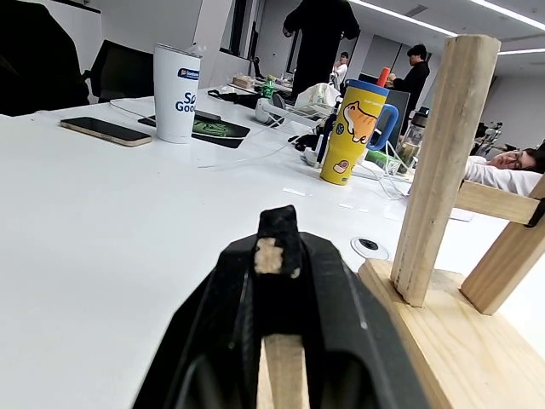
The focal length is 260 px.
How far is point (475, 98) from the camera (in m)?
0.174
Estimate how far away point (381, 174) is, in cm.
72.4
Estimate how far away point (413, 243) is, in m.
0.230
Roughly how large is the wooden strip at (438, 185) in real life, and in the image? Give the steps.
Real size ≈ 21.2 cm
Edges: (410, 302), (475, 36)
Size in pixels = √((475 − 410)² + (302 − 36)²) = 274 px
